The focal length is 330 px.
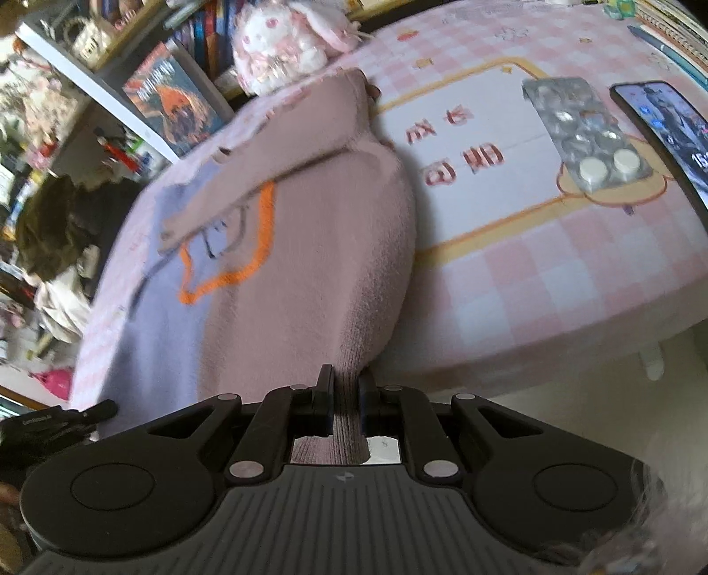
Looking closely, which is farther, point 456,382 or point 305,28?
point 305,28

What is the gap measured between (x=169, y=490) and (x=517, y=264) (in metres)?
0.180

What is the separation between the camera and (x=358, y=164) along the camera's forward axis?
0.236 meters

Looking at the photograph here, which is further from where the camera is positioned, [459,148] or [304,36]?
[304,36]

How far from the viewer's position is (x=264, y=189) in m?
0.284

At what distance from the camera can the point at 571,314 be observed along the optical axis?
0.136 meters

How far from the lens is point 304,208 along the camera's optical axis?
0.242 m

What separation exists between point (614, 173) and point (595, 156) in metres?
0.021

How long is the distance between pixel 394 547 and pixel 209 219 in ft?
1.106

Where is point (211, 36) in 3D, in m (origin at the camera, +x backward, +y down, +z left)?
(-0.489, -0.541, 0.275)

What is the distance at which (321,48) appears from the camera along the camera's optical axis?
42.1cm

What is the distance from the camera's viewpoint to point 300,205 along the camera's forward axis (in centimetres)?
24.6

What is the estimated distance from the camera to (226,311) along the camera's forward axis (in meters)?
0.233

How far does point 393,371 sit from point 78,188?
95.6 cm

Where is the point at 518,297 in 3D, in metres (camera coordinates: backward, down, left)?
(-0.155, 0.001, -0.091)

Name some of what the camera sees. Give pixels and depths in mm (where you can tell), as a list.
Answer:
- plush rabbit (282, 44): 414 mm
- blister pack (583, 133): 164 mm
- phone (663, 129)

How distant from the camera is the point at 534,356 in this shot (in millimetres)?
138
